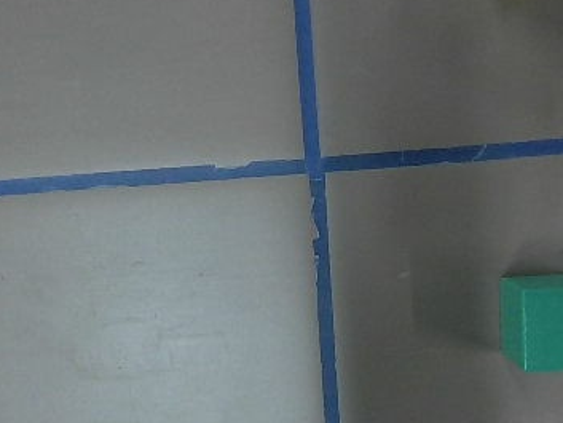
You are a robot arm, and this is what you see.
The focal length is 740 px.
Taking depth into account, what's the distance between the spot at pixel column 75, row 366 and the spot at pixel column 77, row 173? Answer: ~0.127 m.
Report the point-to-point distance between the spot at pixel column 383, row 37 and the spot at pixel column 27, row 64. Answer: ~0.222 m.
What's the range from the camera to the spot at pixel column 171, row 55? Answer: ~0.466 m.
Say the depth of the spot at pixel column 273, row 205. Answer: ~0.471 m.
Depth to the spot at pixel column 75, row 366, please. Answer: ~0.483 m.
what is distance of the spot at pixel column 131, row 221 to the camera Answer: ~0.475 m.
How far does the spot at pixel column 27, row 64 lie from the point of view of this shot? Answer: ~0.469 m.
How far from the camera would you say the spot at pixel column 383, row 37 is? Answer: ~0.462 m.
